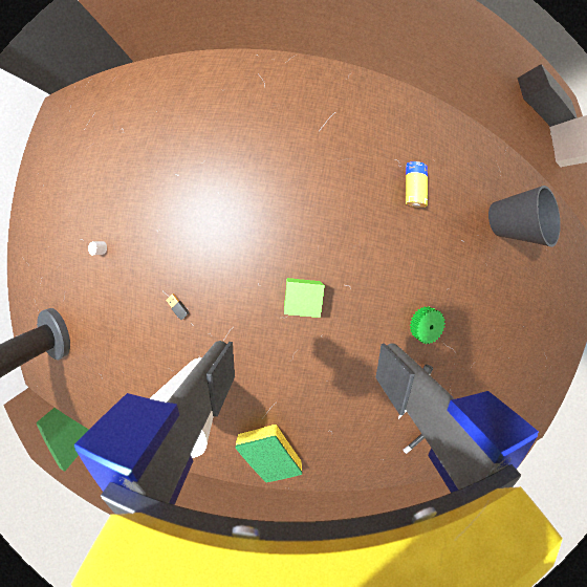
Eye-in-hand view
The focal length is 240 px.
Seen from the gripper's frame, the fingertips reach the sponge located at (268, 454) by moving 4.0 cm to the left, 20.6 cm down and 11.7 cm forward.
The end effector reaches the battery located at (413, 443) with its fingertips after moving 19.7 cm to the right, 24.6 cm down and 14.6 cm forward.
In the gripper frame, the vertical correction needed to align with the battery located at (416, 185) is 13.9 cm up.
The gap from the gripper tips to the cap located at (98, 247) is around 29.0 cm.
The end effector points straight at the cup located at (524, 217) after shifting 27.4 cm to the right and 11.8 cm up.
